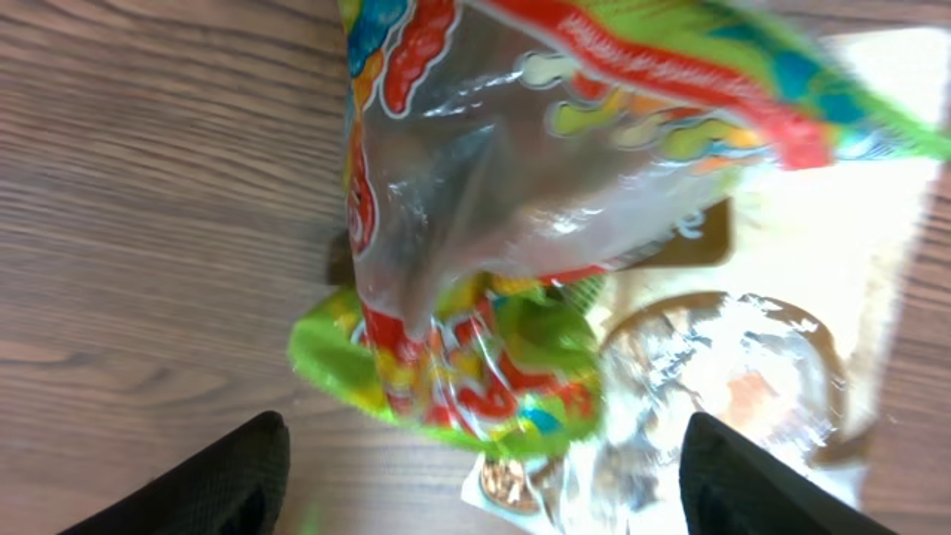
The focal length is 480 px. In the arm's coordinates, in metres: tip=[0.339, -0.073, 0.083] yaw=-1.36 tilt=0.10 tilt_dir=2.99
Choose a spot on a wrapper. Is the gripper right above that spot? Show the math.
Wrapper: pixel (559, 121)
Going straight down, the gripper lands at: (478, 351)
Gap right in the picture: about 0.015 m
Gap up in the picture: about 0.054 m
Picture right, in the arm's axes = (cos(yaw), sin(yaw)) = (cos(-1.36), sin(-1.36)) = (0.209, -0.978)
Picture up, in the arm's axes = (-sin(yaw), cos(yaw)) = (0.978, 0.209)
Move = gap right * picture right + gap up * picture up = 0.015 * (0.209, -0.978) + 0.054 * (0.978, 0.209) = (0.056, -0.003) m
New position = tip + move = (0.339, -0.073) + (0.056, -0.003) = (0.395, -0.076) m
Length of the move = sqrt(0.056^2 + (-0.003)^2) = 0.056 m
Lined up (within 0.02 m)? 0.056 >= 0.02, so no
